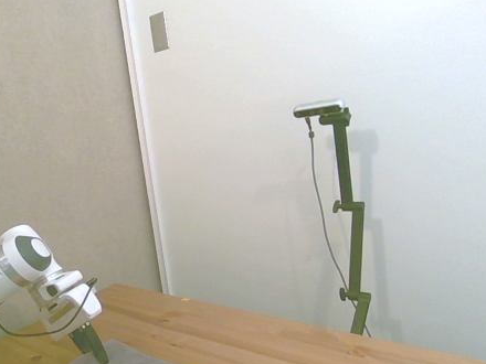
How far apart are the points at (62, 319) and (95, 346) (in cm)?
9.4
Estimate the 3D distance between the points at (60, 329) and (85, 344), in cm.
6.7
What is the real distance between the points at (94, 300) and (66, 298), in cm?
5.7
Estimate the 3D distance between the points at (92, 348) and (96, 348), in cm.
0.9
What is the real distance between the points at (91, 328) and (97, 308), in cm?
7.2
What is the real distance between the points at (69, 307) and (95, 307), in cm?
6.7
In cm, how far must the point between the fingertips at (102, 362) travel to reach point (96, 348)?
4.3
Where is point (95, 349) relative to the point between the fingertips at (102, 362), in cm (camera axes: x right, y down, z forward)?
-1.0, -3.5, -2.3
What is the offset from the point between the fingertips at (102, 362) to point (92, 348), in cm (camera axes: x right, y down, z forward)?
-1.7, -3.7, -2.1
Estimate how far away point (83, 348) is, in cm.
95.5
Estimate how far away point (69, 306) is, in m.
0.913
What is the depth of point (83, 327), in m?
0.921
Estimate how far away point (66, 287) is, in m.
0.885
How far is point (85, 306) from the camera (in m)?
0.876
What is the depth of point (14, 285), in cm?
84.0
